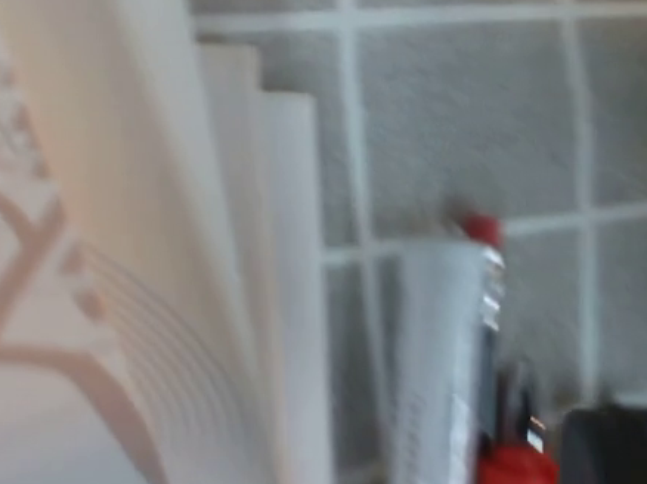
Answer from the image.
Camera distance of pixel (275, 196)? (Unit: cm)
14.3
Looking at this photo, is pixel (372, 288) or pixel (46, 257) farther from where the picture was taken?
pixel (372, 288)
Pixel (46, 257) is how far from pixel (532, 43)? (Unit: cm)
10.1
